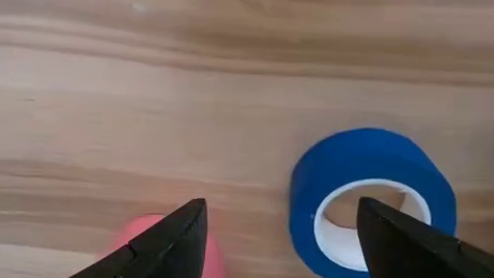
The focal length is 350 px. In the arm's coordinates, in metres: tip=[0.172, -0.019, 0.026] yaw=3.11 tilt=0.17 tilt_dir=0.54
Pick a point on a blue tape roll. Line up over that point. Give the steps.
Blue tape roll: pixel (368, 156)
Where the gripper would land: (294, 152)
Gap right in the image ≈ 0.027 m
Gap up in the image ≈ 0.008 m
Image right, in the arm's axes = (cos(yaw), sin(yaw)) = (cos(3.11), sin(3.11)) = (-1.000, 0.032)
Image up, in the arm's axes = (-sin(yaw), cos(yaw)) = (-0.032, -1.000)
Move = gap right * image right + gap up * image up = 0.027 * (-1.000, 0.032) + 0.008 * (-0.032, -1.000) = (-0.027, -0.007) m
Target = tip + move = (0.172, -0.019) + (-0.027, -0.007) = (0.145, -0.026) m
Length of the move = sqrt((-0.027)^2 + (-0.007)^2) = 0.028 m
Already lined up (within 0.02 m)? 0.028 >= 0.02, so no
